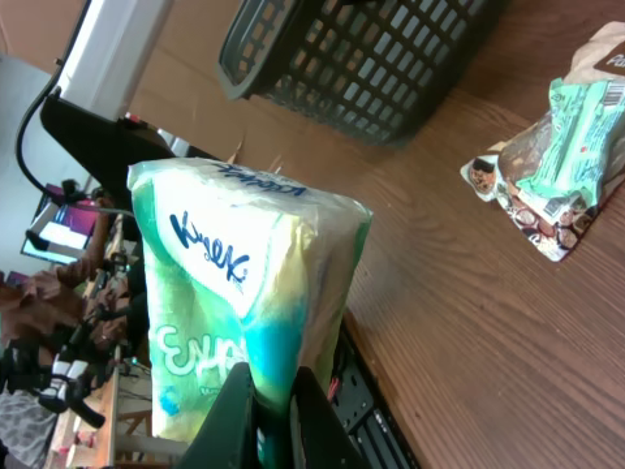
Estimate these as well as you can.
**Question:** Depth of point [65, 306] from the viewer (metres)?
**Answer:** ~1.713 m.

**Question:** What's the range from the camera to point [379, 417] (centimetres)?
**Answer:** ~50.6 cm.

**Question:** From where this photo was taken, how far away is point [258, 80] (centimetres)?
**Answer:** ~50.8 cm.

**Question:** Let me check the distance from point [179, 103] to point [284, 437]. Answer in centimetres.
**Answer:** ~89.4 cm.

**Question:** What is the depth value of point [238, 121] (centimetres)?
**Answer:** ~94.6 cm.

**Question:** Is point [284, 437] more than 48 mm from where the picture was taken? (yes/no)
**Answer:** Yes.

